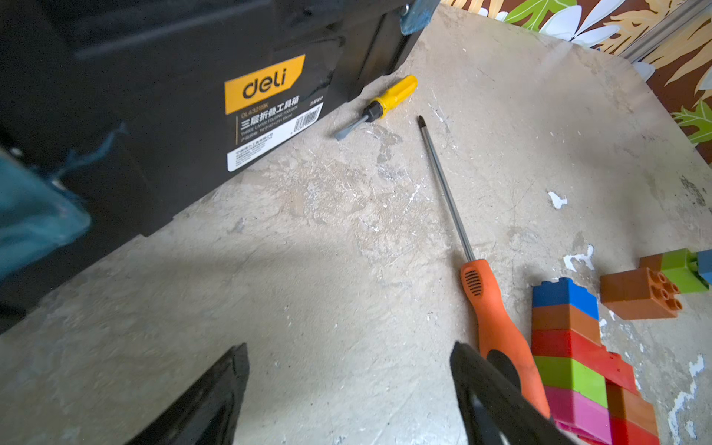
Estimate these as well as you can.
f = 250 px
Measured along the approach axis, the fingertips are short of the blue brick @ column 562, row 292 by 9.4 cm.
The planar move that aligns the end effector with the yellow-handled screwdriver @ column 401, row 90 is 4.9 cm to the right and 8.2 cm up.
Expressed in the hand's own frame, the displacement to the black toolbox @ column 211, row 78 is 5.5 cm to the left, 9.0 cm up and 4.6 cm forward.
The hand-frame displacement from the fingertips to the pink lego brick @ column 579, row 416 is 14.7 cm to the right, 9.2 cm down and 2.7 cm forward.
